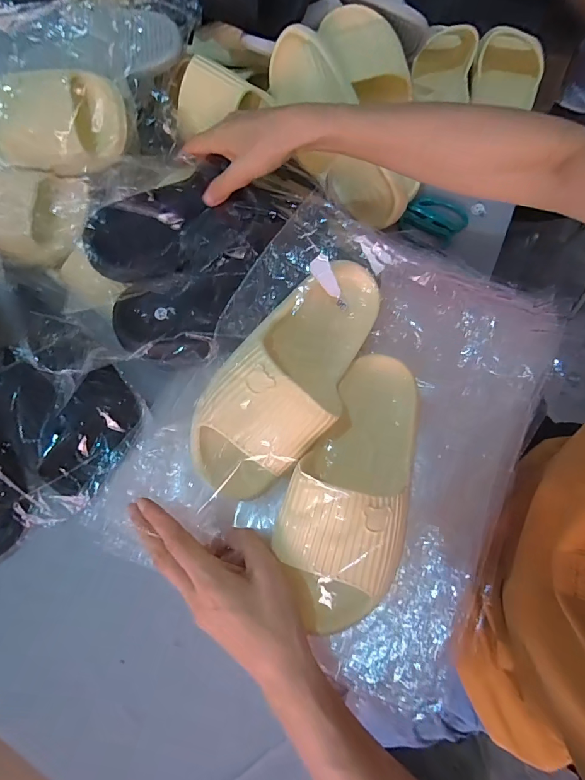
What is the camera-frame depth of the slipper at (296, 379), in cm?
34.8
